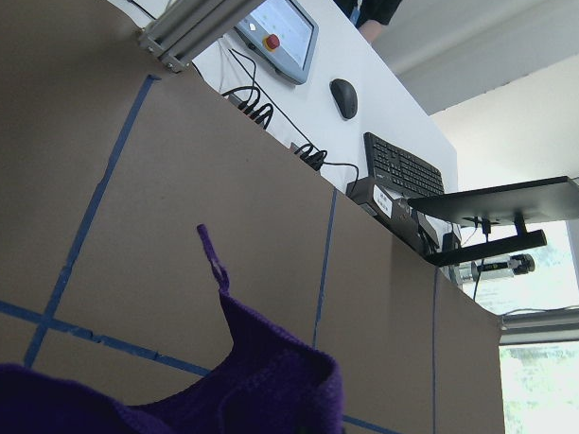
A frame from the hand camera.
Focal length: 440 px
Let me know the depth of point (146, 369). Round it.
I'd say 49 cm.
Is point (279, 27) nearer the camera than point (364, 361), or is it the reverse?
It's point (364, 361).
Point (487, 400) closer than point (335, 238)? Yes or no?
No
What's the z-distance of point (271, 262) from the camera? Round it.
The camera is 68 cm from point (271, 262).
dist point (335, 238) to point (271, 262)? Round it.
It comes to 18 cm.
What's the range from the camera to point (284, 165)? Round it.
Somewhere near 76 cm.
Distance, point (146, 369) to point (364, 361)? Round it.
About 43 cm apart.
